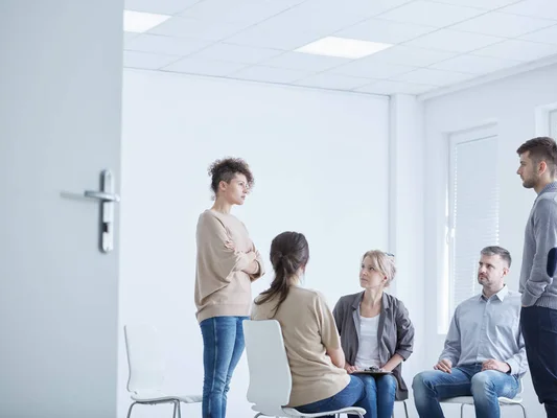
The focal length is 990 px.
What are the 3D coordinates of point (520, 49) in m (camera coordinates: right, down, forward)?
(1.73, -1.13, 7.04)

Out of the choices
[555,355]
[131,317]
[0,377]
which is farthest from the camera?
[131,317]

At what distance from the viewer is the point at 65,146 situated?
2.90 meters

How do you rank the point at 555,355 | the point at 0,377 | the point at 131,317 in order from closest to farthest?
the point at 0,377
the point at 555,355
the point at 131,317

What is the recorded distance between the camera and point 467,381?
5.42 meters

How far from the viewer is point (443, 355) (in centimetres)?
568

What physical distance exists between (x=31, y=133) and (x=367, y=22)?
12.8ft

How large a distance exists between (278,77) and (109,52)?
16.3 feet

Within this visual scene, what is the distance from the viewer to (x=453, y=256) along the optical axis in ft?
27.9

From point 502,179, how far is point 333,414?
3.71 m

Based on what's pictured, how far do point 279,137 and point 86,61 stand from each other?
5.17 metres

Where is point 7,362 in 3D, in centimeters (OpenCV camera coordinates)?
(-76, 43, 278)

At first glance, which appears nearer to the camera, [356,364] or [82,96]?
[82,96]

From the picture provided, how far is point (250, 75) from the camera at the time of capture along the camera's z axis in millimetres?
7831

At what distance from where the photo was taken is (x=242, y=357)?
308 inches

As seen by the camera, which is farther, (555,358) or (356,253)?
(356,253)

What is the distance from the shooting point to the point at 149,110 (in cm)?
748

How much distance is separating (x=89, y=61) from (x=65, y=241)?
0.55 meters

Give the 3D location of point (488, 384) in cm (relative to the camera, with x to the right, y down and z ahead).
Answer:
(110, 92, 518)

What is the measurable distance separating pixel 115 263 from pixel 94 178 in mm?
266

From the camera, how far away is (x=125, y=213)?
7.35 metres

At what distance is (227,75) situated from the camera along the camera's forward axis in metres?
7.80

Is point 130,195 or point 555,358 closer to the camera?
point 555,358
